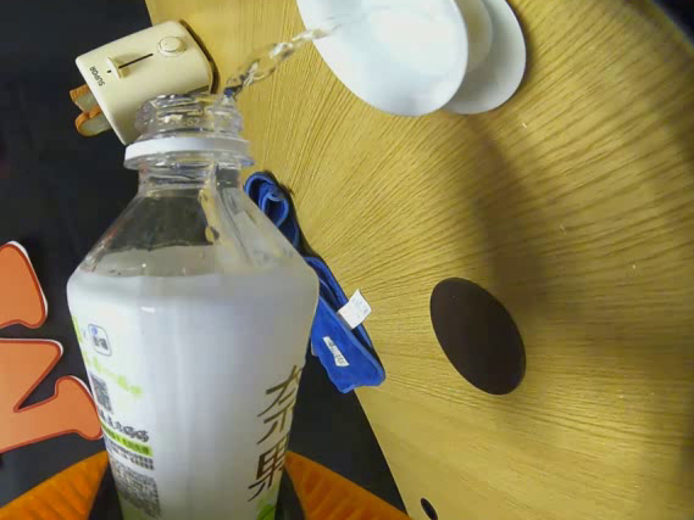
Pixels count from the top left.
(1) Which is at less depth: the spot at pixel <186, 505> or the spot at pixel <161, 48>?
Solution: The spot at pixel <186, 505>.
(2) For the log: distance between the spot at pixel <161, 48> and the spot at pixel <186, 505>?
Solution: 50 cm.
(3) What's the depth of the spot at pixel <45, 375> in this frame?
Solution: 43 cm.
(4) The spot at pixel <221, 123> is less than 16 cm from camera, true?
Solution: Yes.
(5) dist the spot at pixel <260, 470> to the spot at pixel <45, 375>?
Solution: 56 cm.
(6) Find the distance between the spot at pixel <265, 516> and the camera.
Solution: 9 cm.
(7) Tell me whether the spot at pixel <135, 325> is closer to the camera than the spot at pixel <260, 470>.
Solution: Yes.
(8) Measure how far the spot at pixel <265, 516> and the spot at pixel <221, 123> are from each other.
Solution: 12 cm.
